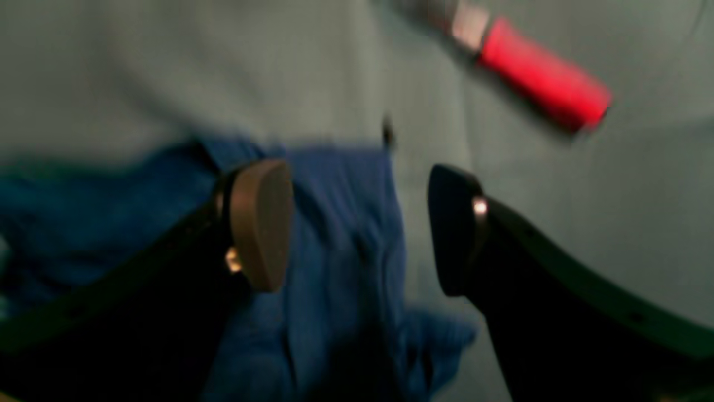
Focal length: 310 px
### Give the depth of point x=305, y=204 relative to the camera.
187 mm

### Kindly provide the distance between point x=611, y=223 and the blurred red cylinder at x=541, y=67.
113 mm

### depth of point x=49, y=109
182 mm

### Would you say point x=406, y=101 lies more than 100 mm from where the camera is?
Yes

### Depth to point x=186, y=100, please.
183 mm

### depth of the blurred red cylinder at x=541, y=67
182 mm

